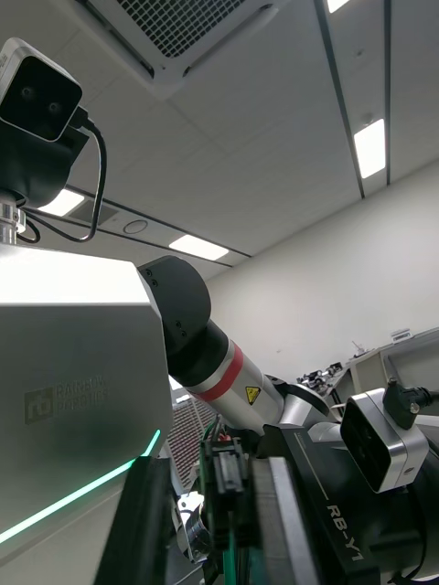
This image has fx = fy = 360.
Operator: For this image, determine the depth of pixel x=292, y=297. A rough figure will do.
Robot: roughly 5.0 meters
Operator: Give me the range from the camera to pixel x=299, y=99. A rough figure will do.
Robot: roughly 2.5 meters
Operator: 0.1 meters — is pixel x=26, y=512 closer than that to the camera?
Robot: no
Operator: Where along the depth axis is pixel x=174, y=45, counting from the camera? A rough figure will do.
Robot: roughly 1.7 meters
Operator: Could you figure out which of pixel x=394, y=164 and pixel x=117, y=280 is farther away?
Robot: pixel x=394, y=164
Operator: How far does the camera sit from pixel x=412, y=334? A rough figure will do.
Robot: roughly 4.3 meters
